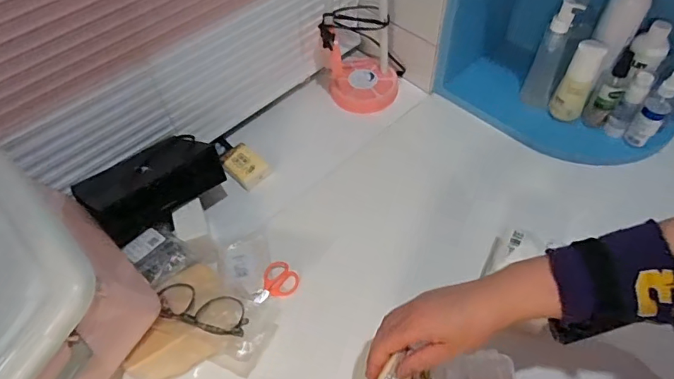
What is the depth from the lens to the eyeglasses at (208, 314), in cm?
57.9
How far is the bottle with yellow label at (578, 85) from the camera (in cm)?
80.8
